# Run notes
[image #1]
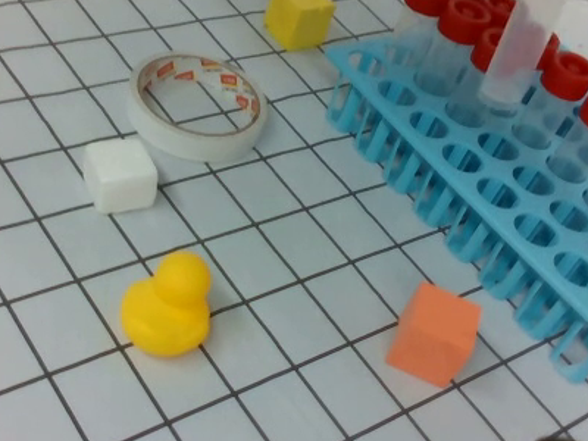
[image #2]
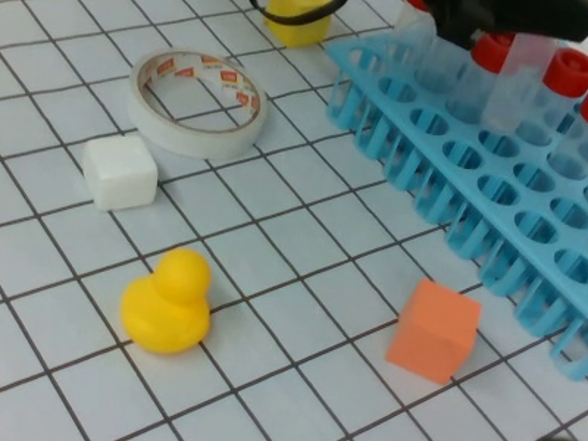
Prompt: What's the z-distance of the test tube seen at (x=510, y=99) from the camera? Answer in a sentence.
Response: The test tube seen at (x=510, y=99) is at a depth of 561 millimetres.

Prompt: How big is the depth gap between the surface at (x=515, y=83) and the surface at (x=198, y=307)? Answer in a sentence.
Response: Along the viewing axis, the surface at (x=515, y=83) lies beyond the surface at (x=198, y=307) by 101 millimetres.

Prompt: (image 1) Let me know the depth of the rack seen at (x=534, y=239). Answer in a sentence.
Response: In camera coordinates, the rack seen at (x=534, y=239) has a depth of 546 millimetres.

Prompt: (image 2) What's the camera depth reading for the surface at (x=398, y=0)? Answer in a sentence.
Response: Looking through the camera, the surface at (x=398, y=0) is about 798 millimetres away.

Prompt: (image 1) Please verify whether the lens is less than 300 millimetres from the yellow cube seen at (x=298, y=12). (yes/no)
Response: no

